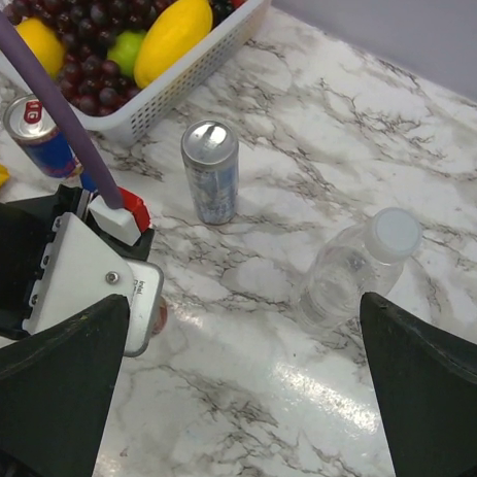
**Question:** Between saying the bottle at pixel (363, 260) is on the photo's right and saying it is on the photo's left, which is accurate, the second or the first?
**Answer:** The first

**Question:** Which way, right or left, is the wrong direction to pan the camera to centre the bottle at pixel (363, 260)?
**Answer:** Left

